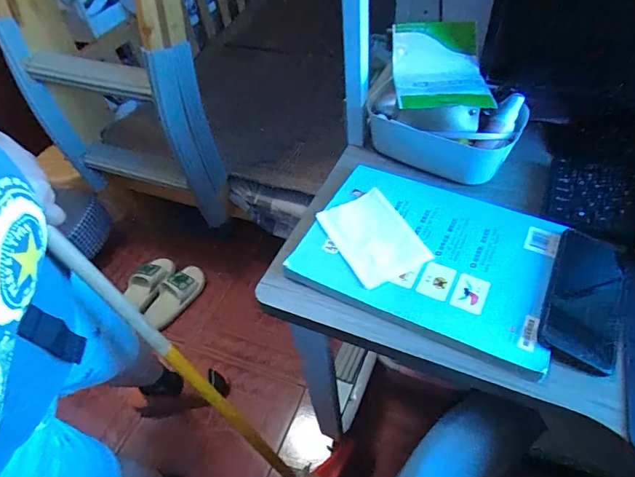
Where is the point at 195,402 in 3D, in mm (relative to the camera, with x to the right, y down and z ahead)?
(-329, 449, 1117)

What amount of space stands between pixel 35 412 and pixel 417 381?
2.631 feet

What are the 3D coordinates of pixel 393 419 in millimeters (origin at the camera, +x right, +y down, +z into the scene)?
(200, 474, 1029)

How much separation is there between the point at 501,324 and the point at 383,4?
68.6cm

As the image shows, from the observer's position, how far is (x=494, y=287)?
437 millimetres

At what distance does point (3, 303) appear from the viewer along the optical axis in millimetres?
267

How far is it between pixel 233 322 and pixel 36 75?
2.689 ft

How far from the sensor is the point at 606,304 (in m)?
0.409

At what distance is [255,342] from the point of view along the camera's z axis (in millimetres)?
1235

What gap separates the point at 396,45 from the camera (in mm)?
561

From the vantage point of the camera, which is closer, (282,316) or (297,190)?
(282,316)

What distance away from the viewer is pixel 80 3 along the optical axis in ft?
4.106

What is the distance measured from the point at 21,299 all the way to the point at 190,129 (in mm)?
807

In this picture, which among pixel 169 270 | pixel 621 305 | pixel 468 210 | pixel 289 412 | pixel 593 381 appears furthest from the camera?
pixel 169 270

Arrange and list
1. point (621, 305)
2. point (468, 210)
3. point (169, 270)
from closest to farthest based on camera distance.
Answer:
point (621, 305) < point (468, 210) < point (169, 270)

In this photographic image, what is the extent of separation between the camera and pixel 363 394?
105.8cm

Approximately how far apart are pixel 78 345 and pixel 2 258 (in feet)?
0.906

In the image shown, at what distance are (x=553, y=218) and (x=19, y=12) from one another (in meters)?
1.219

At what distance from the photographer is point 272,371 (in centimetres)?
116.7

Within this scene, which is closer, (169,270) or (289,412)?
(289,412)

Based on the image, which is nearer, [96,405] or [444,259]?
[444,259]

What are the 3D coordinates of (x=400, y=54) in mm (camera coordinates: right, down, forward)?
(116, -251, 562)

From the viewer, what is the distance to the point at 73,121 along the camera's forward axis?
49.78 inches
